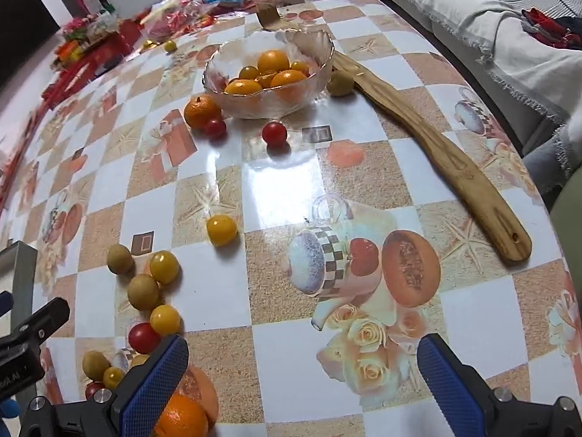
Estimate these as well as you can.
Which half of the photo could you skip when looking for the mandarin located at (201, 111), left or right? Right
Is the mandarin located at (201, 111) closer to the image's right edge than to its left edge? No
